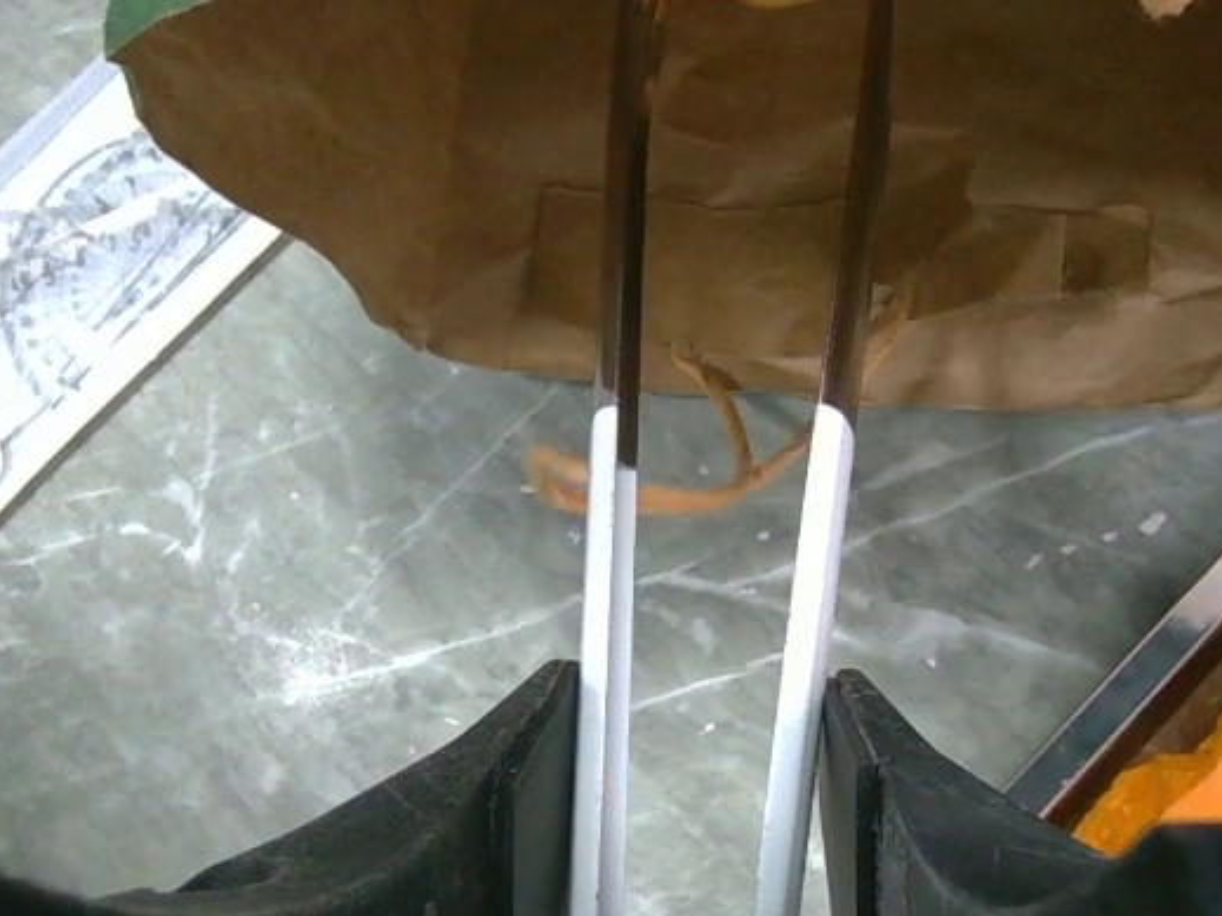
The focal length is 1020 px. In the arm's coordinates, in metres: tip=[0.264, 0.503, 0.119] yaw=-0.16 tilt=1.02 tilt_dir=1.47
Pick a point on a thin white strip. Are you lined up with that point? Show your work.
Thin white strip: pixel (827, 476)
Going straight down, the gripper lands at: (763, 696)
Offset right in the picture ~ 0.019 m
Offset up in the picture ~ 0.029 m
Picture right, in the arm's axes = (cos(yaw), sin(yaw)) = (cos(-0.16), sin(-0.16)) = (0.987, -0.159)
Picture up, in the arm's axes = (-sin(yaw), cos(yaw)) = (0.159, 0.987)
Move = offset right * picture right + offset up * picture up = 0.019 * (0.987, -0.159) + 0.029 * (0.159, 0.987) = (0.023, 0.026) m
Target = tip + move = (0.264, 0.503) + (0.023, 0.026) = (0.287, 0.529) m
Distance to move = sqrt(0.023**2 + 0.026**2) = 0.035 m
Lined up (within 0.02 m)? 0.035 >= 0.02, so no
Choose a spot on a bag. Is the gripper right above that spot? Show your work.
Bag: pixel (1201, 187)
Going straight down, the gripper lands at: (763, 696)
Offset right in the picture ~ 0.103 m
Offset up in the picture ~ 0.114 m
Picture right, in the arm's axes = (cos(yaw), sin(yaw)) = (cos(-0.16), sin(-0.16)) = (0.987, -0.159)
Picture up, in the arm's axes = (-sin(yaw), cos(yaw)) = (0.159, 0.987)
Move = offset right * picture right + offset up * picture up = 0.103 * (0.987, -0.159) + 0.114 * (0.159, 0.987) = (0.120, 0.096) m
Target = tip + move = (0.264, 0.503) + (0.120, 0.096) = (0.384, 0.599) m
Distance to move = sqrt(0.120**2 + 0.096**2) = 0.154 m
Lined up (within 0.02 m)? 0.154 >= 0.02, so no
